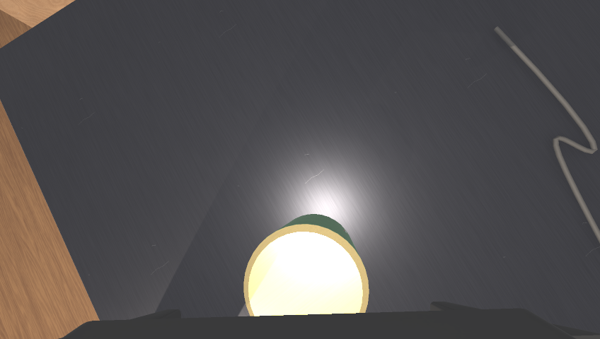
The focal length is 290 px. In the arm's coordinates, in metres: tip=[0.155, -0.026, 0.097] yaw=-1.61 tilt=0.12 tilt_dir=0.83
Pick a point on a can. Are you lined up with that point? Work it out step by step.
Can: pixel (306, 271)
Spot straight below the gripper: (313, 273)
Offset right in the image ≈ -0.004 m
Offset up in the image ≈ 0.001 m
Image right, in the arm's axes = (cos(yaw), sin(yaw)) = (cos(-1.61), sin(-1.61)) = (-0.039, -0.999)
Image up, in the arm's axes = (-sin(yaw), cos(yaw)) = (0.999, -0.039)
Move = offset right × image right + offset up × image up = -0.004 × (-0.039, -0.999) + 0.001 × (0.999, -0.039) = (0.001, 0.004) m
New position = tip + move = (0.155, -0.026) + (0.001, 0.004) = (0.156, -0.022) m
Distance to move = √(0.001² + 0.004²) = 0.004 m
Lined up (within 0.02 m)? 0.004 < 0.02, so yes
